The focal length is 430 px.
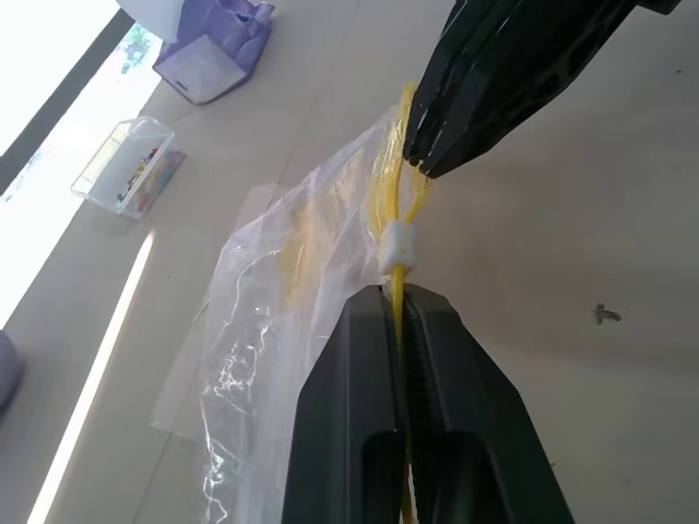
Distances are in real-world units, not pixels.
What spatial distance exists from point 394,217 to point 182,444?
0.19 metres

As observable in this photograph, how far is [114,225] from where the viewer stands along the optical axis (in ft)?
1.53

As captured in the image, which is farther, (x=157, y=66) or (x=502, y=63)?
(x=157, y=66)

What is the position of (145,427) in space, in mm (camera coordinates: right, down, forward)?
(-122, 95, 258)

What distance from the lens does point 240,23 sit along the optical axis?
43.0cm

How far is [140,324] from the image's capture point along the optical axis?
12.80 inches

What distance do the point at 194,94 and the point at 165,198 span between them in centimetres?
13.7

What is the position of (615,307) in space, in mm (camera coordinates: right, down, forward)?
(87, 12, 139)

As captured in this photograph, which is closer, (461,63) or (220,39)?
(461,63)

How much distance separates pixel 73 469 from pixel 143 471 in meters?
0.08

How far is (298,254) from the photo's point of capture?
205 mm

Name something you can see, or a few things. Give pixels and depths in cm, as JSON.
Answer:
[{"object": "white slider", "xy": [395, 246], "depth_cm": 9.9}]

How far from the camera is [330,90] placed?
32.8 centimetres

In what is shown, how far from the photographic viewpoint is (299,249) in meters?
0.21

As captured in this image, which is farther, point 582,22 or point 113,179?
point 113,179

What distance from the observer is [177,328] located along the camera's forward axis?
29.0 centimetres

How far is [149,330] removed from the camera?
31.3 cm

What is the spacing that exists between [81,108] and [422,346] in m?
0.86
